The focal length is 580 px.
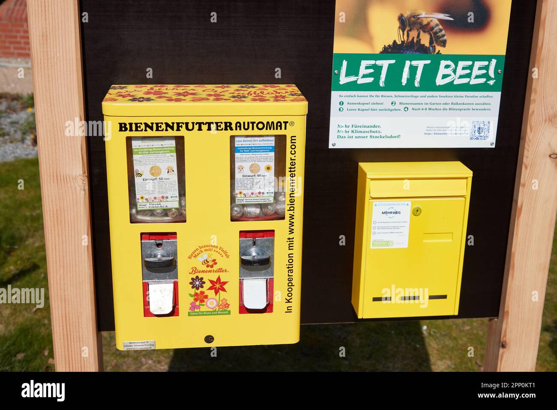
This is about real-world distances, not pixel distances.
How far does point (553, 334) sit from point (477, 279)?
281 centimetres

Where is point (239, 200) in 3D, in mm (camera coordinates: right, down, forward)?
(-159, -17, 2371)

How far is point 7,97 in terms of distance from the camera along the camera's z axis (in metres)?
9.41

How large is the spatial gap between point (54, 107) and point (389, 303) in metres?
1.67

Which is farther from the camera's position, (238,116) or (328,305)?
(328,305)

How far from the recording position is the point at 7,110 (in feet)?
30.2

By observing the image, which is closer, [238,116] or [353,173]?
[238,116]

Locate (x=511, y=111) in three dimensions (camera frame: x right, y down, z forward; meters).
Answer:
(1.06, -0.42, 2.64)

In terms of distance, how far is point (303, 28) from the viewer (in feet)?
8.04

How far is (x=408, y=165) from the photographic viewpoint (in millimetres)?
2598

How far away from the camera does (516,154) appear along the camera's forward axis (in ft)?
8.86

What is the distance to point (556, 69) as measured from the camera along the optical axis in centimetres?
255

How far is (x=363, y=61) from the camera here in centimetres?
249

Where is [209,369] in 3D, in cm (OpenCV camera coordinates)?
(-57, 136, 478)

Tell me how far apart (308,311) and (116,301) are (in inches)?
36.3

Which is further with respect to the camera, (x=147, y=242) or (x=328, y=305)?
(x=328, y=305)

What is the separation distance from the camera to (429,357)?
4.91 m

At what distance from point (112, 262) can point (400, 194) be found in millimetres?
1241

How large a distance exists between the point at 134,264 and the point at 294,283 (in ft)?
2.22

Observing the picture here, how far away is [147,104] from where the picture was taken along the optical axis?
216 cm

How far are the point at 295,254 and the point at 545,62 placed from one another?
1.38 metres
